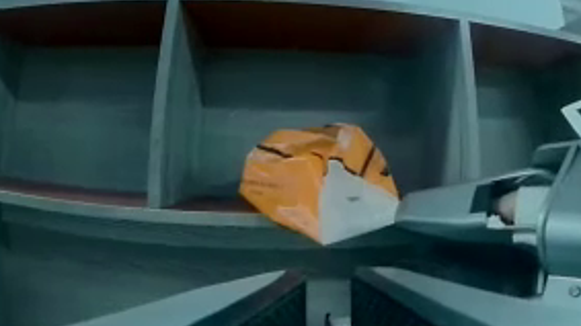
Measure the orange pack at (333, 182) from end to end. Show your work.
Physical size ≈ 13.6 cm
Edges: (243, 194), (388, 176)
Apparent size = sqrt((388 - 243)^2 + (194 - 176)^2) = 146 px
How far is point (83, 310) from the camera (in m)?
0.33
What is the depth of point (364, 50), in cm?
42.5
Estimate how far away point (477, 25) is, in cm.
33.2
